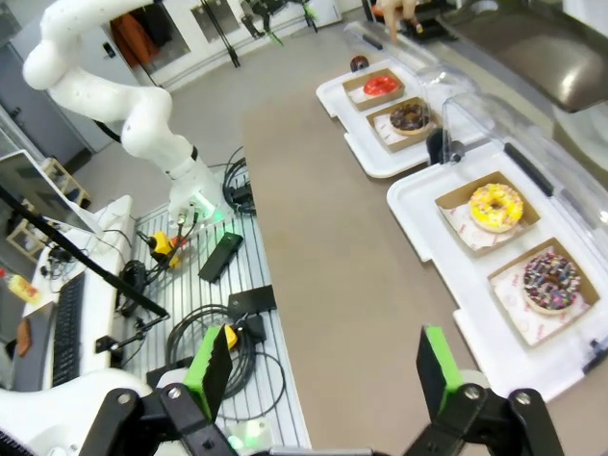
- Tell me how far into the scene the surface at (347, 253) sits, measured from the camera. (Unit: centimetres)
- 61.2 cm from the camera.
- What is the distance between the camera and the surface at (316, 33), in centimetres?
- Somewhere near 356.0 cm.
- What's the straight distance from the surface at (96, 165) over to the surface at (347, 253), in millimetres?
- The distance is about 4185 mm.
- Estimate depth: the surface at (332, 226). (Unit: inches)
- Its depth is about 26.1 in.
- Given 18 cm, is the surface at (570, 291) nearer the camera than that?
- no
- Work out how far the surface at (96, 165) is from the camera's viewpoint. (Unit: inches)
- 147.6 in, roughly.
